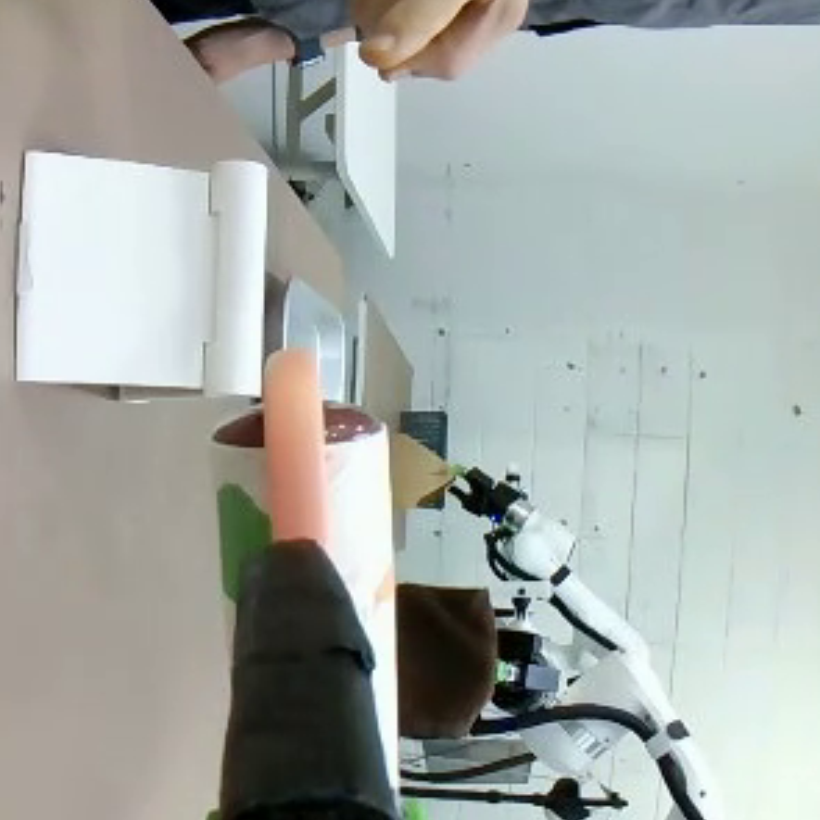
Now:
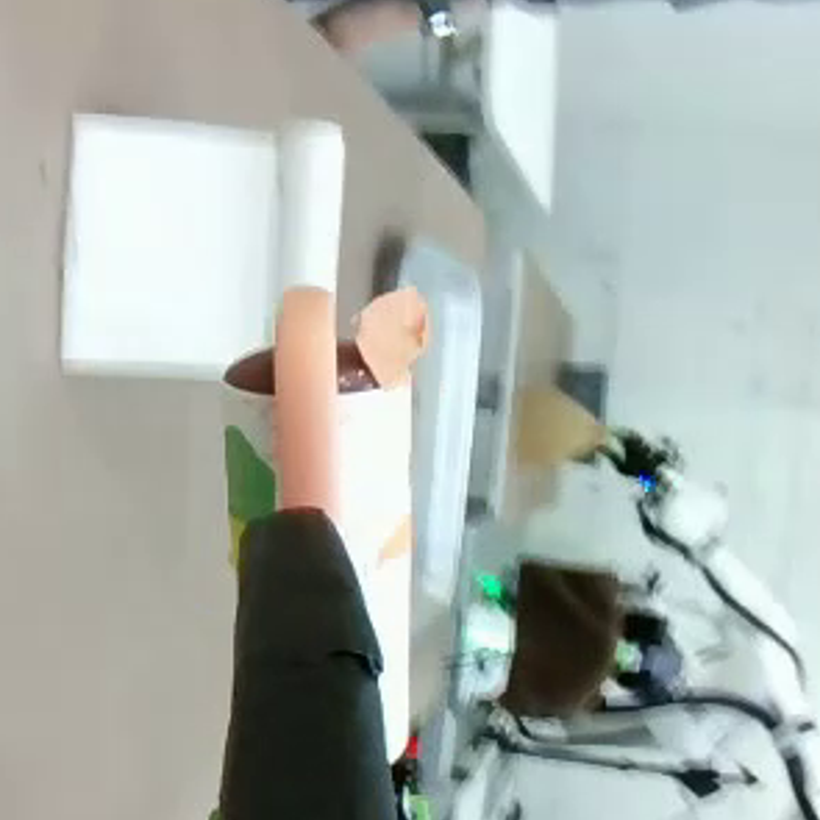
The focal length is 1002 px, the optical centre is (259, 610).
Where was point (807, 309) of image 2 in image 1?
[641, 344]
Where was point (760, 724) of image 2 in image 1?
[634, 733]
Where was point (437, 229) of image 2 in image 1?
[309, 273]
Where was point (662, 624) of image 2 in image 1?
[534, 639]
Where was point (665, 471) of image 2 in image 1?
[513, 505]
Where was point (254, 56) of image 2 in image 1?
[162, 103]
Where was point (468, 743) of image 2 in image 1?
hidden
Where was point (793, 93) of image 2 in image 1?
[623, 135]
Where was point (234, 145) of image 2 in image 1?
[172, 179]
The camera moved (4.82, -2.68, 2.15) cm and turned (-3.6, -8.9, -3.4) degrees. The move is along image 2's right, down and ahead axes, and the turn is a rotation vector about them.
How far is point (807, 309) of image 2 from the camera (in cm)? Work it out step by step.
Same point in image 1: (641, 344)
Lens distortion: too large to triangulate
Depth ≈ 372.0 cm
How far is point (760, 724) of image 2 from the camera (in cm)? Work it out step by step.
Same point in image 1: (634, 733)
Lens distortion: too large to triangulate
Depth ≈ 112.8 cm
